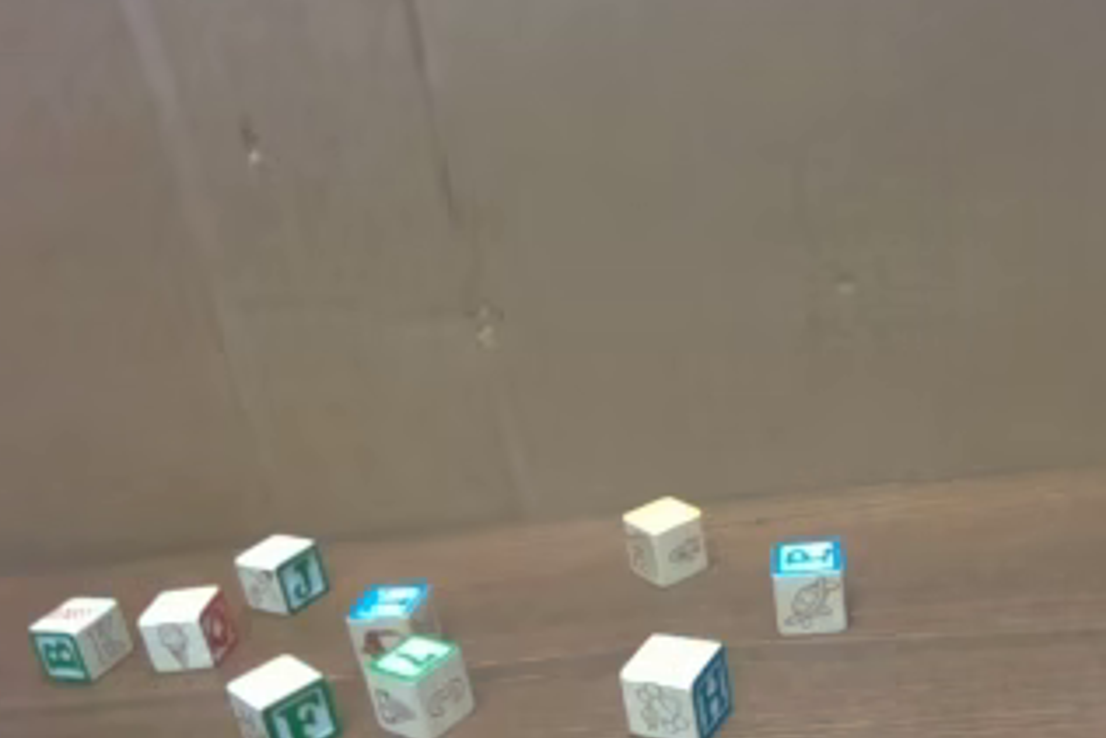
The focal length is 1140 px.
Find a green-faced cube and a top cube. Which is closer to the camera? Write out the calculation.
Green-faced cube: pixel (278, 694), depth ≈ 45.6 cm
Top cube: pixel (666, 554), depth ≈ 54.7 cm
Depths: 45.6 < 54.7
Answer: green-faced cube
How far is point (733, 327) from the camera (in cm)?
58.9
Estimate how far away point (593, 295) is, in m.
0.590
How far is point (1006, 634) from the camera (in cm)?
47.2
